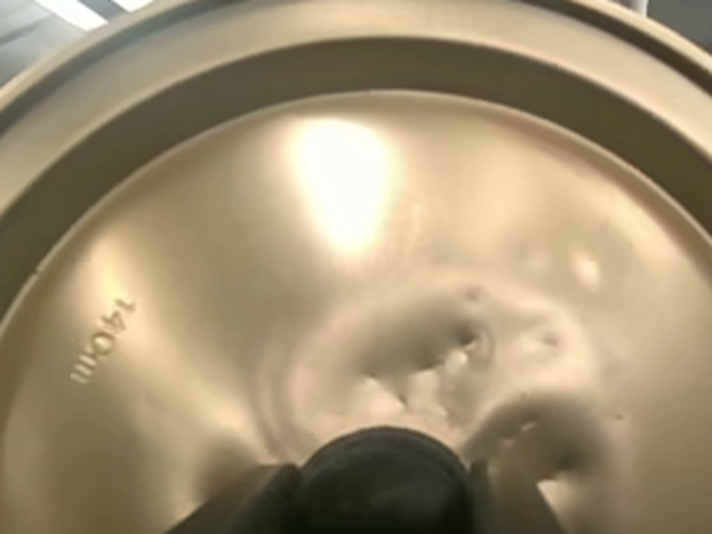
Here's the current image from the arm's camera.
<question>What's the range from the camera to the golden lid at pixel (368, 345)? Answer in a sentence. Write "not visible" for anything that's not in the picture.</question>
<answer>In this image, the depth of the golden lid at pixel (368, 345) is roughly 145 millimetres.</answer>
